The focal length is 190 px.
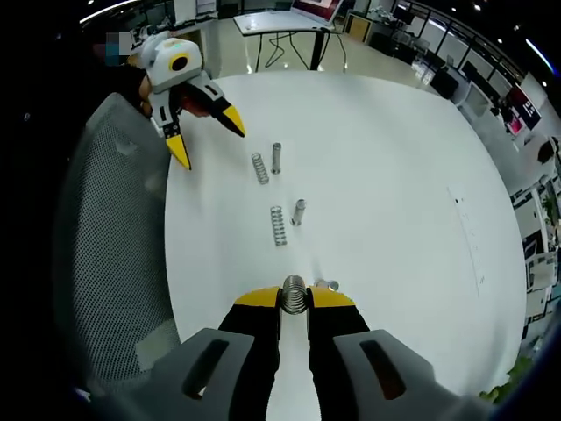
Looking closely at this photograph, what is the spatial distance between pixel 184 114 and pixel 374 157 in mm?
427

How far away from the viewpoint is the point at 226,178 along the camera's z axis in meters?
0.28

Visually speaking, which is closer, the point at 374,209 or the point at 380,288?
the point at 380,288

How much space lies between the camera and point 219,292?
0.21m

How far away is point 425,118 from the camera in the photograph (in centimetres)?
42.0

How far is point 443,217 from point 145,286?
1.801 ft

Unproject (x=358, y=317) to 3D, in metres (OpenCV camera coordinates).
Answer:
(0.032, 0.048, 0.069)

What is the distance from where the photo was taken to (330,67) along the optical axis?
168.5 centimetres

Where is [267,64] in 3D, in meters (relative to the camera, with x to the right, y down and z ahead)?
(-0.109, -0.832, 0.831)

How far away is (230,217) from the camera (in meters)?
0.26

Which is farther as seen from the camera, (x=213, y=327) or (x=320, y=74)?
(x=320, y=74)

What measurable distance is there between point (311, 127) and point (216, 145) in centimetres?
18.5

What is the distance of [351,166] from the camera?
307 millimetres

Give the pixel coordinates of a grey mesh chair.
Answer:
(115, 255)

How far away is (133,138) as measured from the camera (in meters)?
0.22

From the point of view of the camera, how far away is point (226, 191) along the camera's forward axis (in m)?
0.27

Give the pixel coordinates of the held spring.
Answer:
[294, 293]

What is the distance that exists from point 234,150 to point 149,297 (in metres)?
0.28

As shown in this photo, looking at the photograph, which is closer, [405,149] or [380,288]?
[380,288]
